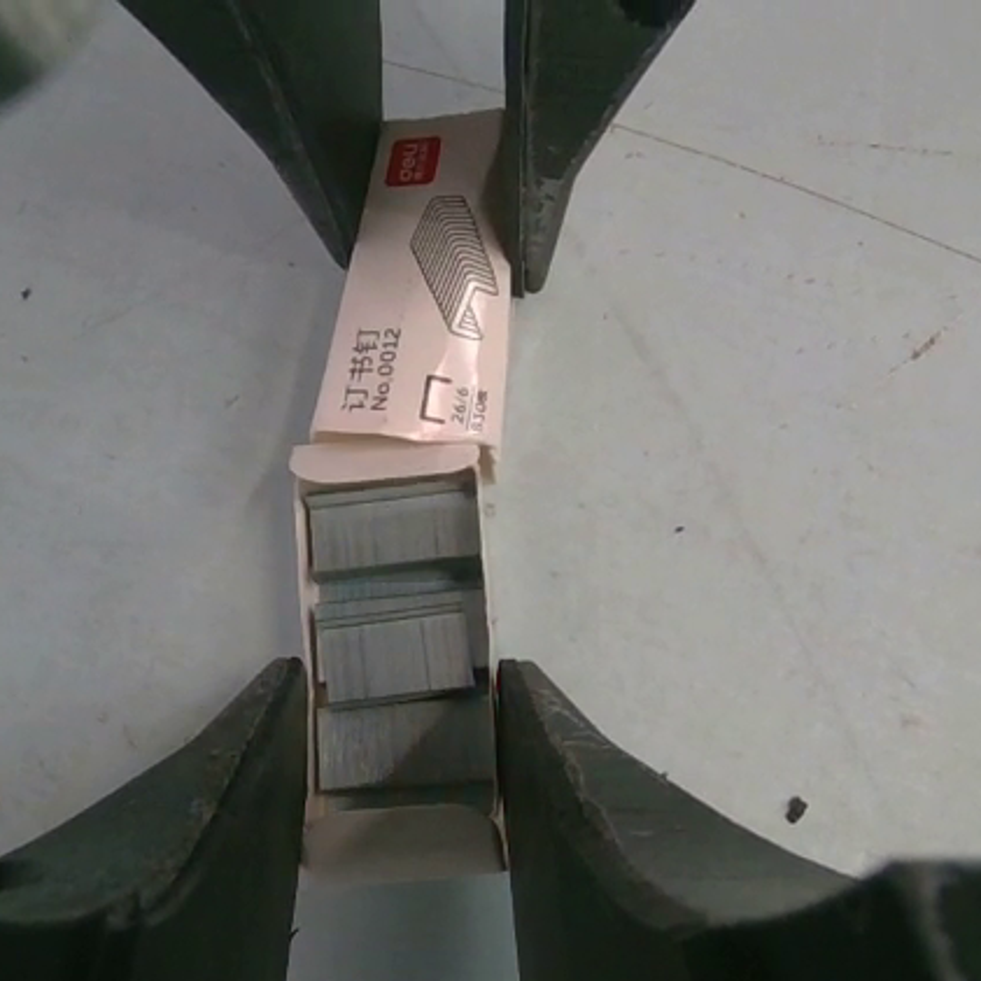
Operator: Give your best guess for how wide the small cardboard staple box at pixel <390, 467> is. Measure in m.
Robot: 0.029
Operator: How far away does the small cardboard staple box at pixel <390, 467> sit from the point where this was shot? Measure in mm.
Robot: 152
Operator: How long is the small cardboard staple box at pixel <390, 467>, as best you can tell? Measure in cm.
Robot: 11.7
